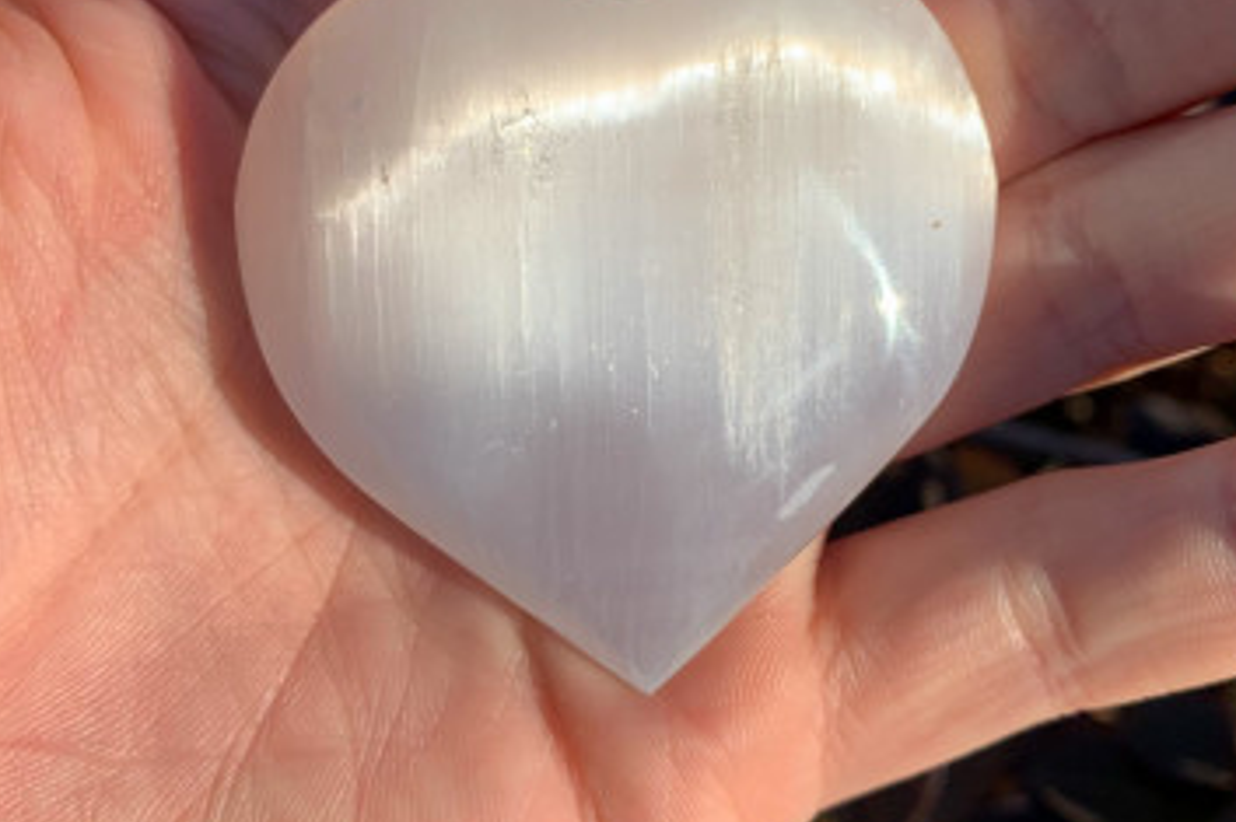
Seen from the camera, the selenite heart located at 618,264 lies at a depth of 25 centimeters.
Relative to the camera, point 1195,624 sits at a depth of 25 centimeters.
Point 355,152 is at a depth of 25 centimeters.
Along the camera's viewing axis, point 299,676 is 25 centimeters out.
The distance from the camera to point 75,344 comes out to 25 centimeters.
